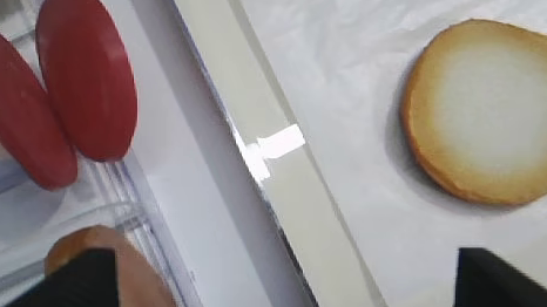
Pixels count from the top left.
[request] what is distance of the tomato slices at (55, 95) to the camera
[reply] 28.5 centimetres from the camera.
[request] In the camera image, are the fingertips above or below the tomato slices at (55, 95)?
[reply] The fingertips appear below the tomato slices at (55, 95) in the camera image.
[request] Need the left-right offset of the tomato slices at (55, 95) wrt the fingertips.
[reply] Looks like 11.3 centimetres left.
